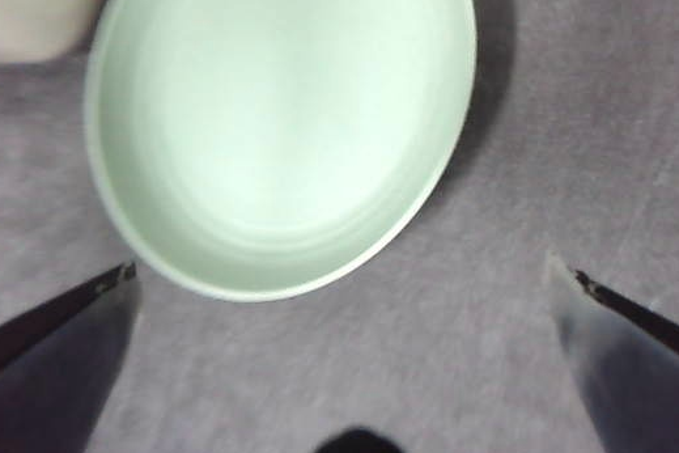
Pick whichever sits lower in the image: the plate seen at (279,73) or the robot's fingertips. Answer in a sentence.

In the image, the robot's fingertips appear lower than the plate seen at (279,73).

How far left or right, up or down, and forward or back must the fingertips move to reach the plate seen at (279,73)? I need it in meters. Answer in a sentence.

That's 0.032 metres left, 0.014 metres up and 0.151 metres forward.

